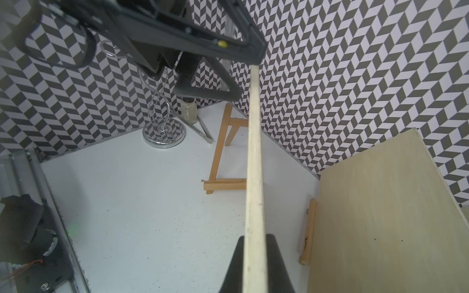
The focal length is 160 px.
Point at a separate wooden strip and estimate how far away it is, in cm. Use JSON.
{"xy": [305, 257], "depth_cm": 43.4}
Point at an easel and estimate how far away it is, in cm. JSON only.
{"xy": [215, 183], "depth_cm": 52.6}
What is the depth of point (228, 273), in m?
0.065
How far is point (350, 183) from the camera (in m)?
0.465
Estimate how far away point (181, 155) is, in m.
0.630
